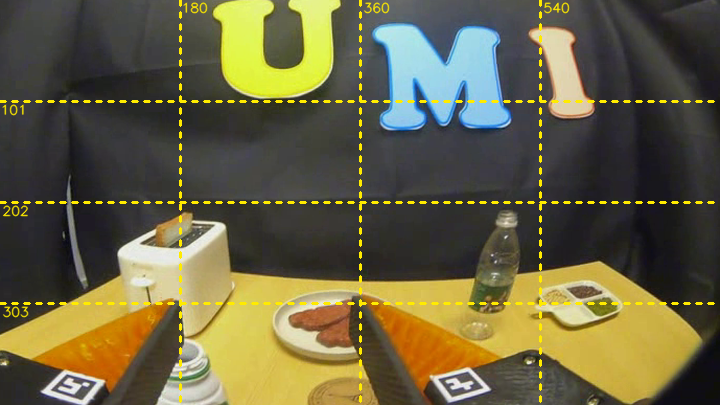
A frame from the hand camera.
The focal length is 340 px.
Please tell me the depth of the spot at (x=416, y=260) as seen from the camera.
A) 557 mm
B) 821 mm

B

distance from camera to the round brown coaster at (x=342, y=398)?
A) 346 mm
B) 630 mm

A

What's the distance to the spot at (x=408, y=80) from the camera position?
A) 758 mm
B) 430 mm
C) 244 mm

A

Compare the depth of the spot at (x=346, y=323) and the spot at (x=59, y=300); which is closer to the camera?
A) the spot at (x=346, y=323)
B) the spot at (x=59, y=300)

A

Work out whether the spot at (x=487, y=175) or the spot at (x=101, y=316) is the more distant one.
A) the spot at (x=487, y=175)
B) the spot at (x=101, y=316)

A

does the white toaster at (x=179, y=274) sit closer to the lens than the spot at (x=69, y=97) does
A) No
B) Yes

B

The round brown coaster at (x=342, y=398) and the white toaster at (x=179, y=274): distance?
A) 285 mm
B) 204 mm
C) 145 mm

A

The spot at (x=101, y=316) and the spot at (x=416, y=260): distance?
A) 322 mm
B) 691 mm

B

